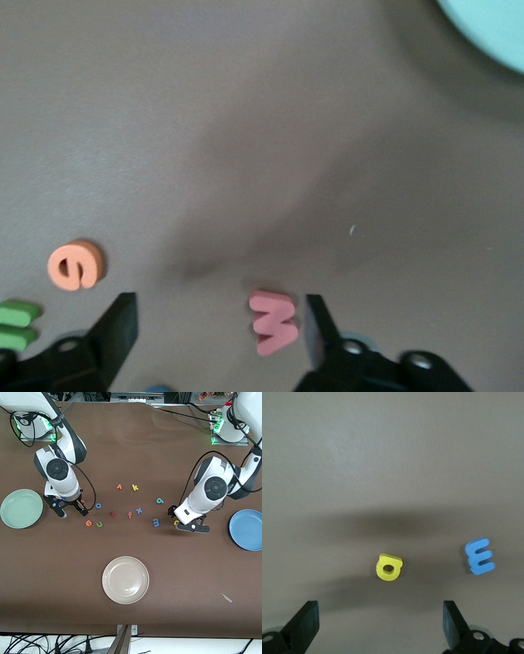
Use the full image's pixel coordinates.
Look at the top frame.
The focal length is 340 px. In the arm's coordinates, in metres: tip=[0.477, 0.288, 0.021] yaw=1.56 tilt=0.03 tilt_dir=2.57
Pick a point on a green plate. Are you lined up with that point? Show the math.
Green plate: pixel (479, 17)
Where the gripper would land: (225, 285)
Offset right in the image ≈ 0.130 m
Offset up in the image ≈ 0.139 m
Image right, in the arm's axes = (cos(yaw), sin(yaw)) = (cos(1.56), sin(1.56)) = (0.011, 1.000)
Image up, in the arm's axes = (-sin(yaw), cos(yaw)) = (-1.000, 0.011)
Move = offset right * image right + offset up * image up = 0.130 * (0.011, 1.000) + 0.139 * (-1.000, 0.011) = (-0.138, 0.132) m
Goal = tip + move = (0.477, 0.288) + (-0.138, 0.132) = (0.339, 0.420) m
Length of the move = sqrt((-0.138)^2 + 0.132^2) = 0.191 m
Lined up (within 0.02 m)? 0.191 >= 0.02, so no
